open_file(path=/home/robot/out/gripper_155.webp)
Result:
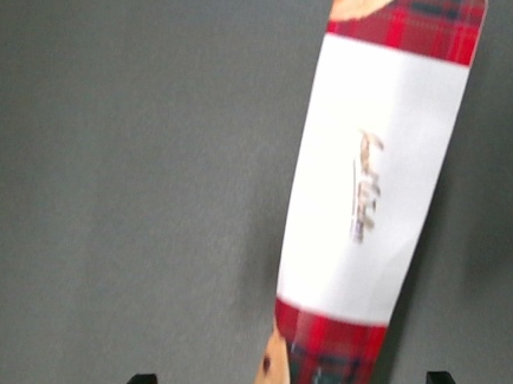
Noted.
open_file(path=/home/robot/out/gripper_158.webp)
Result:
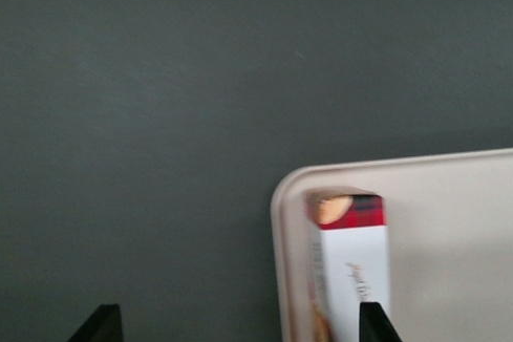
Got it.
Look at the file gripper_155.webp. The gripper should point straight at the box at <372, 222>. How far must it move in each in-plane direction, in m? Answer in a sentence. The move is 0.027 m to the right and 0.057 m up.
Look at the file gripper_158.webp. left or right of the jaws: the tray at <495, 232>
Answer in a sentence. It's right for the tray at <495, 232>.
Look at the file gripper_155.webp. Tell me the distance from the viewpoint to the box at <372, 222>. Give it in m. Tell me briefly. Depth: 0.139 m.
